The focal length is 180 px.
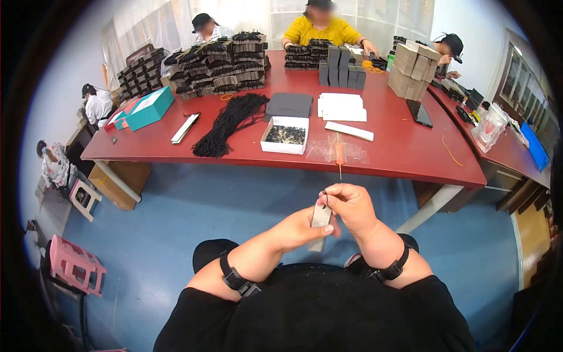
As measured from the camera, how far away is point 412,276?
0.911 feet

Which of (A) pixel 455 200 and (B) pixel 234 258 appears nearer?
(B) pixel 234 258

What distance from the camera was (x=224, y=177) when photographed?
4.190 feet

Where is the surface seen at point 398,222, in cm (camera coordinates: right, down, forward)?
(74.4, 27.1, 107.6)

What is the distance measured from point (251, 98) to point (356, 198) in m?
0.457

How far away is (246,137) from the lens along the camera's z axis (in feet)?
1.459

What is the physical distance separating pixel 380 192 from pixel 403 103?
82.3cm

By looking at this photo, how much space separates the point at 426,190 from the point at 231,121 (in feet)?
4.670

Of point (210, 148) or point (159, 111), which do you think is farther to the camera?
point (159, 111)

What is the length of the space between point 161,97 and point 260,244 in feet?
2.288

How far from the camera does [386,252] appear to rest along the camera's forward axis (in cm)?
29.0

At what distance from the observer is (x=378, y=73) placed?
2.398ft

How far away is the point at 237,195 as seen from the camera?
1175 mm

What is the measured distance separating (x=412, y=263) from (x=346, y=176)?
3.545ft

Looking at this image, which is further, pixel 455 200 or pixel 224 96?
pixel 455 200

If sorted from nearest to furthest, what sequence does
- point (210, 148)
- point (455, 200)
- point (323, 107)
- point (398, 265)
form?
point (398, 265), point (210, 148), point (323, 107), point (455, 200)

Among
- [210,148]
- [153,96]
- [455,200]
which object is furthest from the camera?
[455,200]

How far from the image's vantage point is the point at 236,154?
411mm

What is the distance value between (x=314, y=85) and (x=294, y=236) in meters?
0.725

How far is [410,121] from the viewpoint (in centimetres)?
47.1

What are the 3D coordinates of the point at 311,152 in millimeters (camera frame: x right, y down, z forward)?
(44, -69, 398)

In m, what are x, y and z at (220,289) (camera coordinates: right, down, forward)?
(-0.135, 0.200, 0.280)

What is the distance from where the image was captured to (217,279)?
290 millimetres
